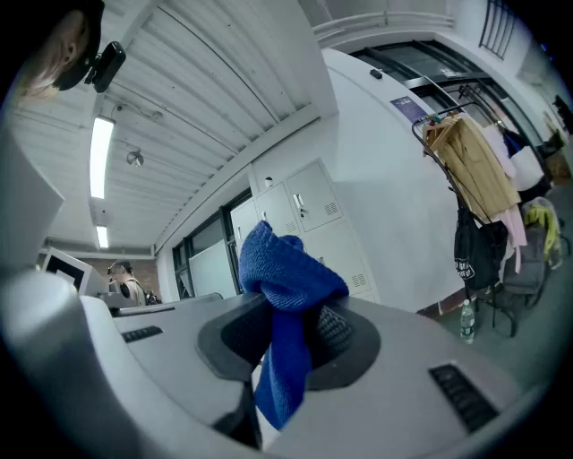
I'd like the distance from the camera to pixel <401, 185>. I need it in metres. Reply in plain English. Pixel <401, 185> sits about 1.0 meters away.
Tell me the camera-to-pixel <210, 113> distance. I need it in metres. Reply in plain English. Approximately 1.1 meters.
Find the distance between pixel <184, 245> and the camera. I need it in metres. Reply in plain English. Somewhere near 3.0 meters.
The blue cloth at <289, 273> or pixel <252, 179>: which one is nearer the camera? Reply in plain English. Pretty sure it's the blue cloth at <289, 273>.
